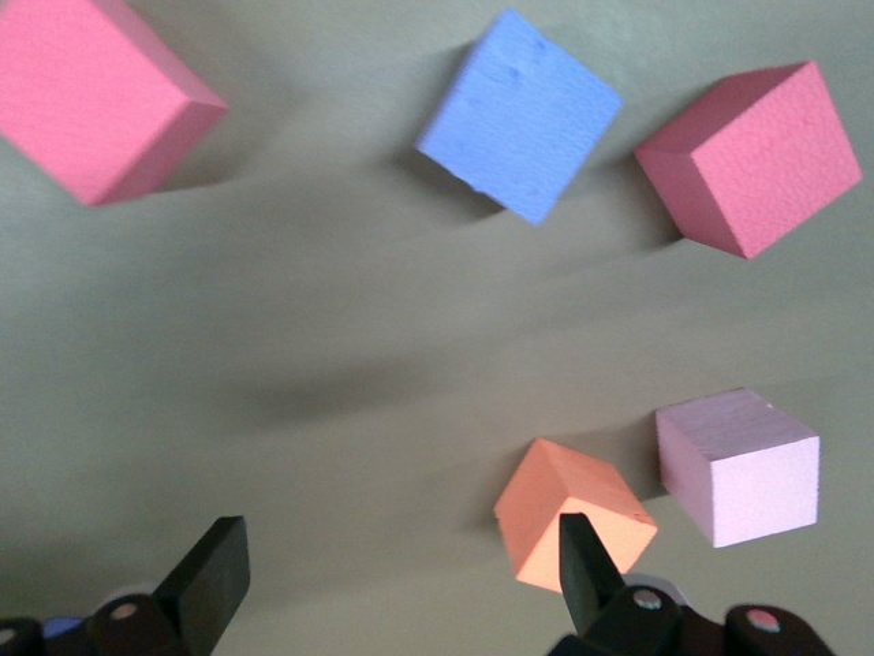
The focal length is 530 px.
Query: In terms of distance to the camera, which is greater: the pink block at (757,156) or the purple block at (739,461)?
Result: the purple block
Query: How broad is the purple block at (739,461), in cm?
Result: 8.9 cm
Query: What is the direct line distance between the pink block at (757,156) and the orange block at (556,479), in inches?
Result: 7.2 in
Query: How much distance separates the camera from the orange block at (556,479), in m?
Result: 0.290 m
